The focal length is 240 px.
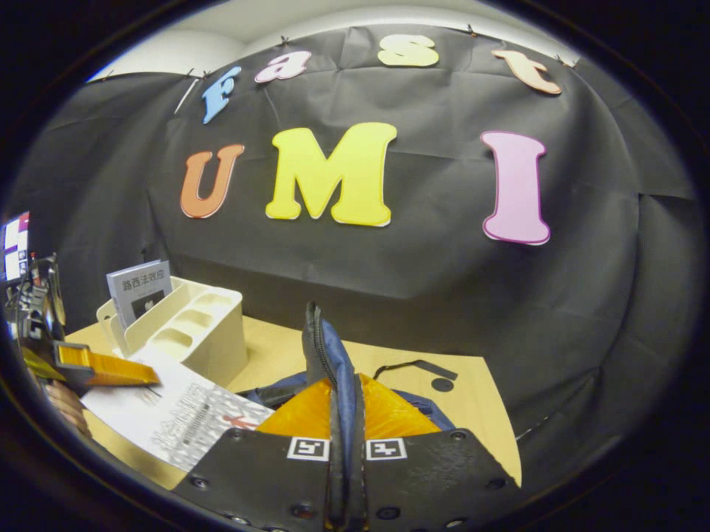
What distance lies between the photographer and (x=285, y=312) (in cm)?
69.5

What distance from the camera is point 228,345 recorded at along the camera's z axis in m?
0.409

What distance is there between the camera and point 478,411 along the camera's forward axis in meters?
0.370

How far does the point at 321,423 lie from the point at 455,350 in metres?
0.618

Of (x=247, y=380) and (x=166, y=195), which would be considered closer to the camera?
(x=247, y=380)

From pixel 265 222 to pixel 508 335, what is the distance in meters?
0.782

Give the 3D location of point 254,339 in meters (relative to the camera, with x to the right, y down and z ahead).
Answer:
(-0.280, 0.228, 0.610)

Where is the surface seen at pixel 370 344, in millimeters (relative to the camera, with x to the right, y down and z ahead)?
(47, 247, 646)

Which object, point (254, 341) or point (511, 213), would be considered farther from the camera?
point (254, 341)

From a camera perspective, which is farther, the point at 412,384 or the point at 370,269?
the point at 370,269

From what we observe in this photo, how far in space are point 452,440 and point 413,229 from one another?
0.550m

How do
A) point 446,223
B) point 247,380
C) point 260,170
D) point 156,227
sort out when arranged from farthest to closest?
1. point 156,227
2. point 260,170
3. point 446,223
4. point 247,380

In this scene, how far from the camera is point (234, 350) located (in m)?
0.432

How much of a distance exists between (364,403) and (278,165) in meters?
0.738

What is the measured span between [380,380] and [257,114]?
1018mm

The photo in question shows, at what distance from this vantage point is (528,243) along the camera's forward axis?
1.568 feet

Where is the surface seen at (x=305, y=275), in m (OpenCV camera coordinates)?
(-0.136, 0.026, 0.658)

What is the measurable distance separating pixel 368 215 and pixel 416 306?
284 mm

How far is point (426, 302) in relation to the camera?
1.914ft

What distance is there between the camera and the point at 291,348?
58.9 cm

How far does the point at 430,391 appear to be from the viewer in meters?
0.453

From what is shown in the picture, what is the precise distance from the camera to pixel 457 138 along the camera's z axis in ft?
1.662

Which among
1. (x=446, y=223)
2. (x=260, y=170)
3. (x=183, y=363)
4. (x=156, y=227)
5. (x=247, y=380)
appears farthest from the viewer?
(x=156, y=227)
